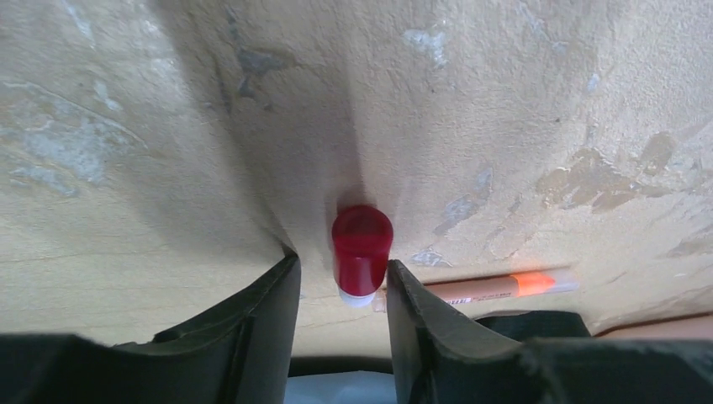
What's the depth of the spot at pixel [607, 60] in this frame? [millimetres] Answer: 92 millimetres, roughly.
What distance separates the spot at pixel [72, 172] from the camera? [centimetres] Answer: Close to 9.2 centimetres.
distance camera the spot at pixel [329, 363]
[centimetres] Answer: Approximately 28.7 centimetres.
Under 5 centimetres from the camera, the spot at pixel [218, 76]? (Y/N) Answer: N
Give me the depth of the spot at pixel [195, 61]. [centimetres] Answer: Looks like 7.5 centimetres.
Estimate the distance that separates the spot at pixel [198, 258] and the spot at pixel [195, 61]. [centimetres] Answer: The distance is about 8.2 centimetres.
